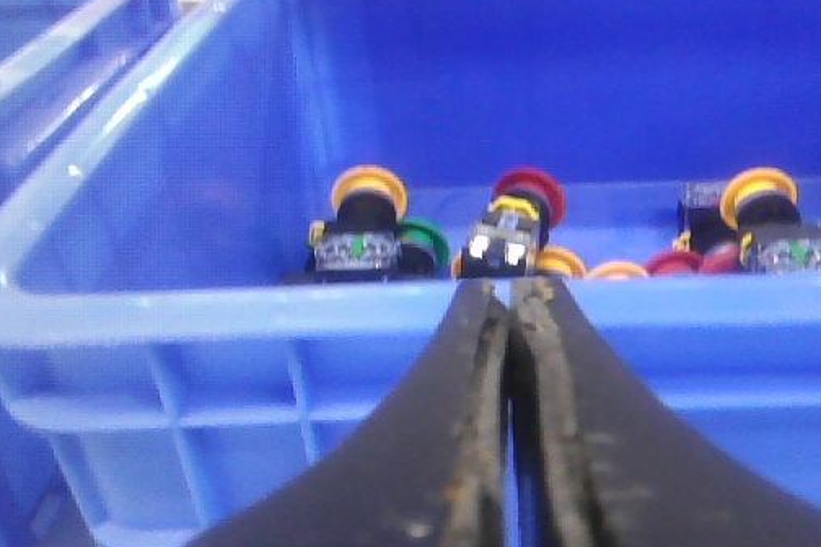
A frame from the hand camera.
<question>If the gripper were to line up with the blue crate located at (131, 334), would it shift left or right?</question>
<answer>left</answer>
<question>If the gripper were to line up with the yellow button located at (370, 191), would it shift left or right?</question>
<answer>left</answer>
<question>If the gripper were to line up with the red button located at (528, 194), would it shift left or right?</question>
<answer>right</answer>
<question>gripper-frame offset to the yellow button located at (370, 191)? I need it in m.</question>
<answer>left by 0.064, then down by 0.085, then forward by 0.274</answer>
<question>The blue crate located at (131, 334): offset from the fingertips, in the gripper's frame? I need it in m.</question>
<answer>left by 0.075, then down by 0.020, then forward by 0.046</answer>
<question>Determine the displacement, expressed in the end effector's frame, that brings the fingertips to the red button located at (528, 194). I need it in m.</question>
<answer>right by 0.015, then down by 0.079, then forward by 0.253</answer>
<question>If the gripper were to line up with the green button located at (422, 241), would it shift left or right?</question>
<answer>left</answer>
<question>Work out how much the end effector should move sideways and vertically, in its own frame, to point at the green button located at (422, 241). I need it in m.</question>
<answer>left by 0.037, then down by 0.106</answer>
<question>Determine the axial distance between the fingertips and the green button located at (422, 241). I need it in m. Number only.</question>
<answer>0.258</answer>
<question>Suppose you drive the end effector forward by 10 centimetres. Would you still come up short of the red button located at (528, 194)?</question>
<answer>Yes.</answer>
